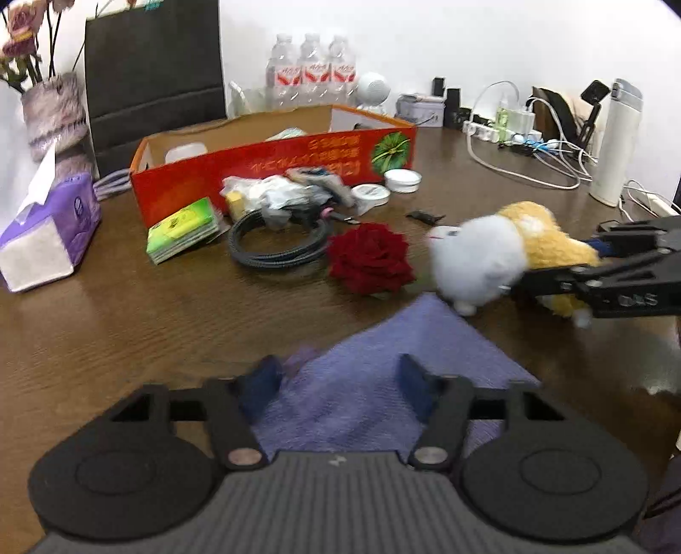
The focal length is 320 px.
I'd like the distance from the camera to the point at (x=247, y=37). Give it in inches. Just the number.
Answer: 19.2
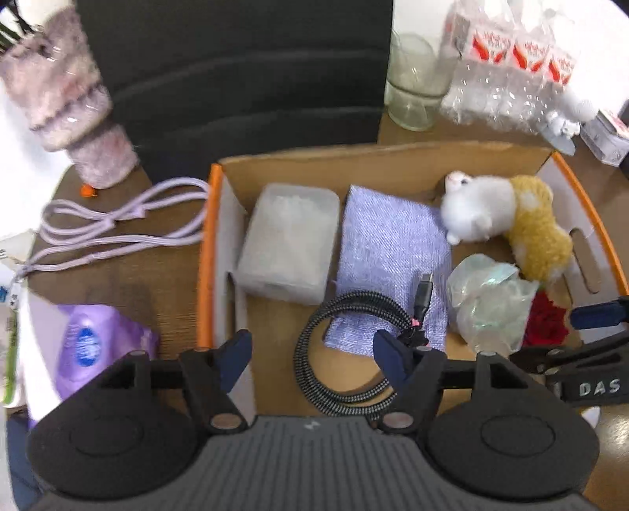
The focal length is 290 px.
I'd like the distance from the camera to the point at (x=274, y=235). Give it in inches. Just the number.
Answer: 8.3
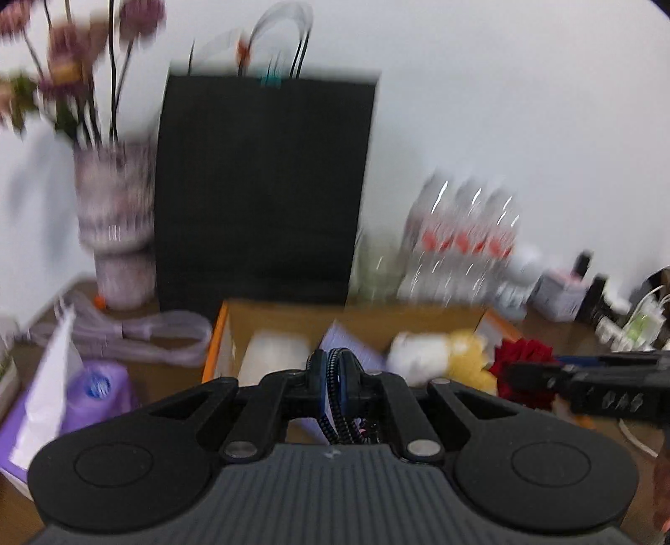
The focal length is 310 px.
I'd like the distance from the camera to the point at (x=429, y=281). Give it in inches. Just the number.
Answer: 19.6
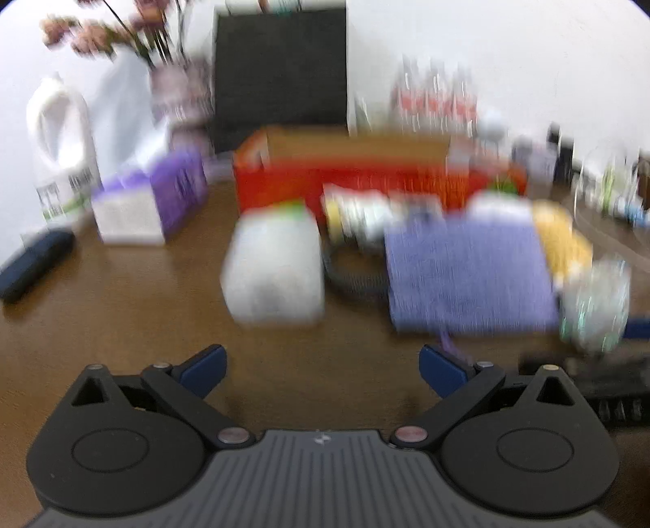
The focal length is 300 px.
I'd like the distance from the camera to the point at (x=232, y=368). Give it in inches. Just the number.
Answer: 6.6
